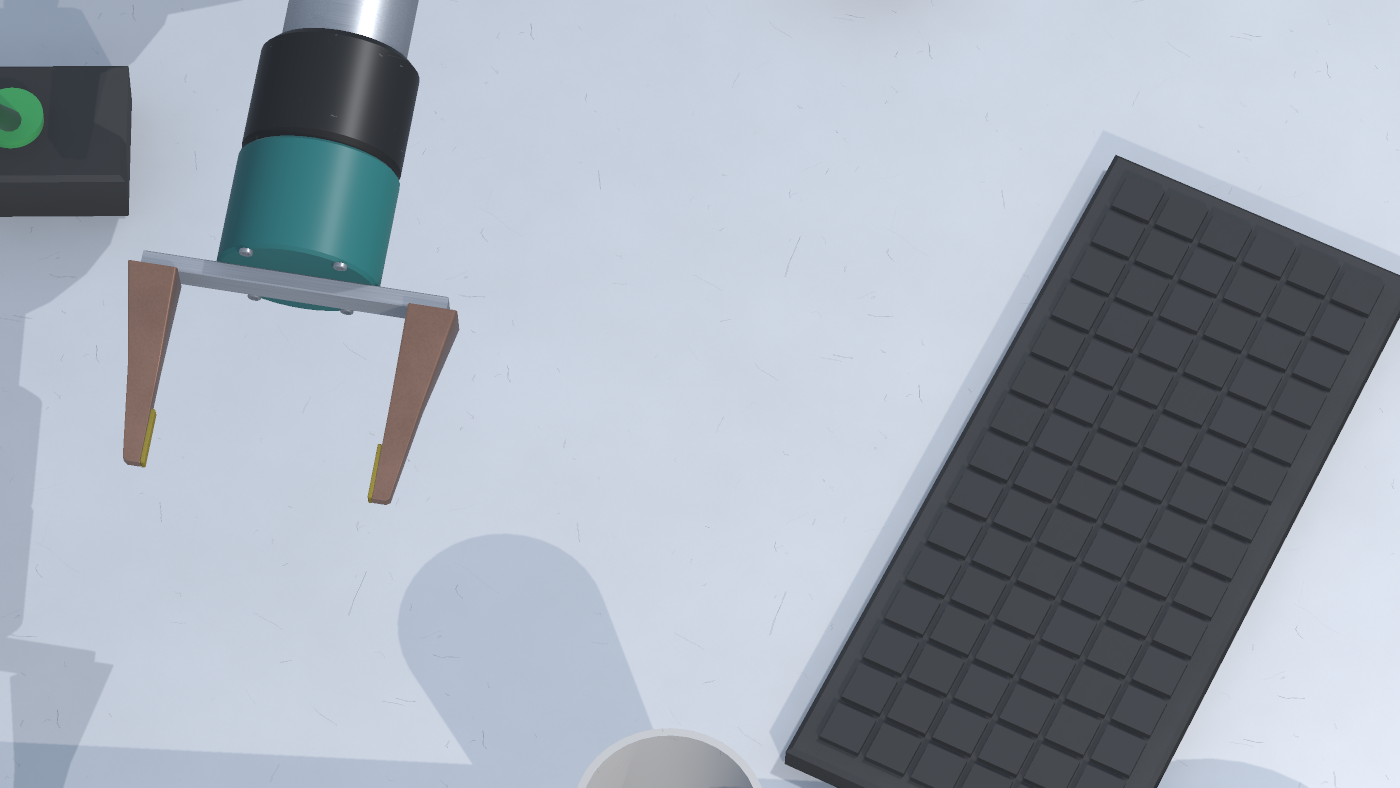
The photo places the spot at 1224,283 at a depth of 2.47 metres.
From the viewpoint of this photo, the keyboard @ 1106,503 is 2.42 metres away.
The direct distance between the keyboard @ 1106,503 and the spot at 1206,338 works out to 0.09 metres.
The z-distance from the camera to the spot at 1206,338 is 2.45 metres.
